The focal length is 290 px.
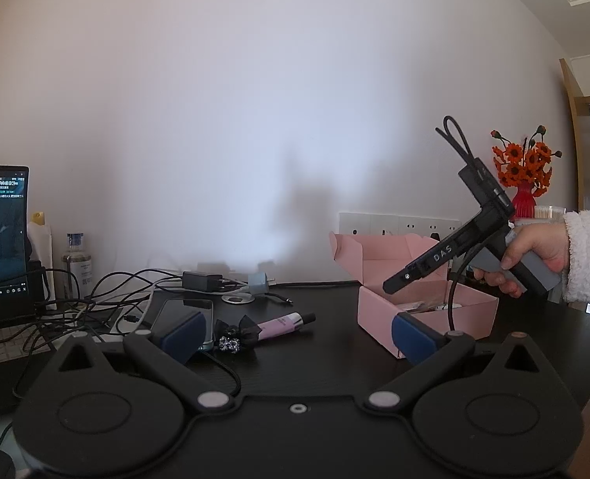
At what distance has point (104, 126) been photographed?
491mm

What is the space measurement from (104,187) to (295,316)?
467 mm

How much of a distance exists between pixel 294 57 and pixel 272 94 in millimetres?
120

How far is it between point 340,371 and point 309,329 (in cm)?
11.2

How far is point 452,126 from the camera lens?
2.473 ft

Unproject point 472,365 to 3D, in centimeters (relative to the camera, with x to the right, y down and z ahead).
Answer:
(5.7, 4.0, 7.5)

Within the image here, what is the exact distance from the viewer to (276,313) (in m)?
0.449

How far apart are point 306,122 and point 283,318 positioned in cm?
44.7

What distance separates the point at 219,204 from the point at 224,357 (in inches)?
14.30

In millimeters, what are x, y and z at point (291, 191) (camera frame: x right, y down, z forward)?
(-7, -105, 634)

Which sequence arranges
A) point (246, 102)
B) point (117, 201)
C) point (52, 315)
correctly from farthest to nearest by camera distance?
point (246, 102) > point (117, 201) > point (52, 315)

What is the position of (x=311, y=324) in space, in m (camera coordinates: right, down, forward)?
(0.023, 0.124, 0.412)

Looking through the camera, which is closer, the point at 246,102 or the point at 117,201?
the point at 117,201

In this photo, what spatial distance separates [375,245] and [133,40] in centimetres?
71.2

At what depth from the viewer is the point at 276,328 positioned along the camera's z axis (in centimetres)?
36.1

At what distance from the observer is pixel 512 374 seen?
0.055 meters

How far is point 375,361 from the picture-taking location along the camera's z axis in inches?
12.01

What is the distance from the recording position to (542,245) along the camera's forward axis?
0.808ft

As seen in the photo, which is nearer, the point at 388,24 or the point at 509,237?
the point at 509,237

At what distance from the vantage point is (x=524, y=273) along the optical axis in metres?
0.261

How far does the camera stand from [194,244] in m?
0.582

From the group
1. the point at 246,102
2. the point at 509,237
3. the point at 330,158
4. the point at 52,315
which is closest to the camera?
the point at 509,237

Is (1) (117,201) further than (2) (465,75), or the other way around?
(2) (465,75)
